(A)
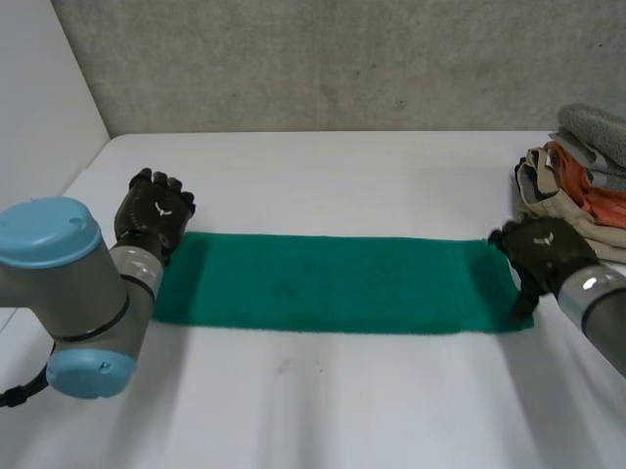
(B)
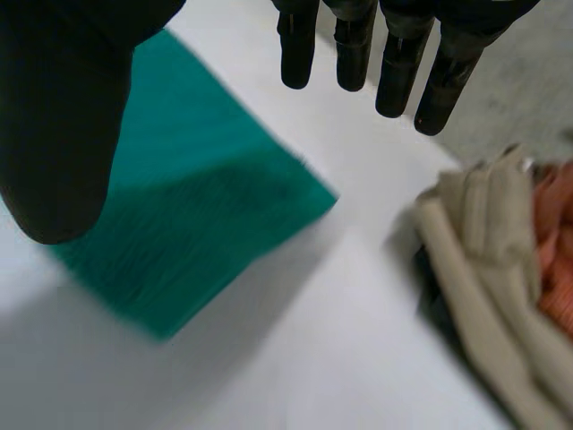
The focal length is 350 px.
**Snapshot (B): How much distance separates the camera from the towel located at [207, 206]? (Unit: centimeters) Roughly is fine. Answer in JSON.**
{"answer_cm": 22}

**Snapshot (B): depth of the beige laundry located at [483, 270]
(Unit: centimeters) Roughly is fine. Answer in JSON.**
{"answer_cm": 23}

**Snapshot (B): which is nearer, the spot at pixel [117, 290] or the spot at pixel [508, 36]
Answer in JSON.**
{"answer": "spot at pixel [117, 290]"}

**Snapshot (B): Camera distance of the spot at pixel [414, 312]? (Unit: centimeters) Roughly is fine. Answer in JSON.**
{"answer_cm": 26}

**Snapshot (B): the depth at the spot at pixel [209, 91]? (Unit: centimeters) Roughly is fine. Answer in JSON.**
{"answer_cm": 29}

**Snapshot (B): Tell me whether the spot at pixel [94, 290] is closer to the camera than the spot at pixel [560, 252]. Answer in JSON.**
{"answer": true}

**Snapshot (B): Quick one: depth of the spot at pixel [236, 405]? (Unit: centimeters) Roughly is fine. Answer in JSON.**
{"answer_cm": 15}

